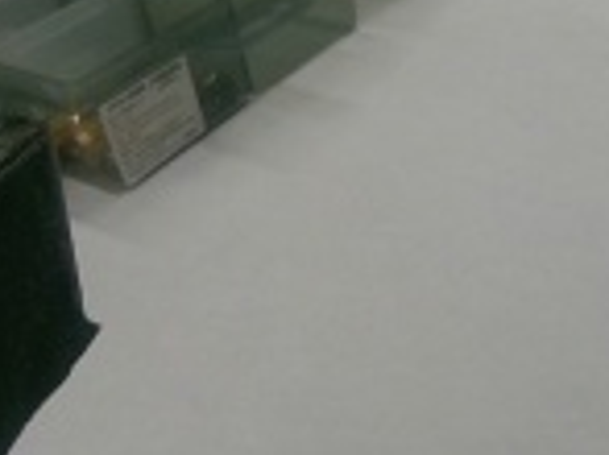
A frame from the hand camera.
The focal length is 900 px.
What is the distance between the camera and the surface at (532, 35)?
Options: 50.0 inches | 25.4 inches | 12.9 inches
12.9 inches

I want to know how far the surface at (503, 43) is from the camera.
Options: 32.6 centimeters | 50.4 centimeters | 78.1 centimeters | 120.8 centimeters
32.6 centimeters

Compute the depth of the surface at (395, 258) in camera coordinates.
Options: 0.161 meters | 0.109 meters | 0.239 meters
0.239 meters

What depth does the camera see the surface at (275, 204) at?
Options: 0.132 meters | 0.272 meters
0.272 meters

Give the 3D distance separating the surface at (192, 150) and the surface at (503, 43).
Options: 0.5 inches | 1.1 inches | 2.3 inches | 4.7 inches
4.7 inches

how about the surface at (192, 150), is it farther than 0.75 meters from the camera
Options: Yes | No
No

